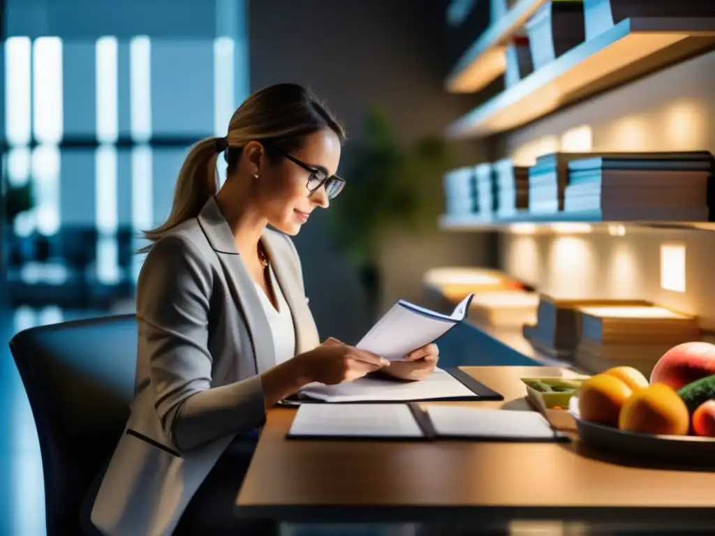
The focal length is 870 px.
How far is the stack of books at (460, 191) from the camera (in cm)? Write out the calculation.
Edge pixels: (458, 168), (461, 217)
True size ≈ 23.1 cm
Size in pixels = √((461 − 458)² + (217 − 168)²) = 49 px
Depth = focal length × true size ÷ size in pixels = 870 × 23.1 ÷ 49 = 410.1 cm
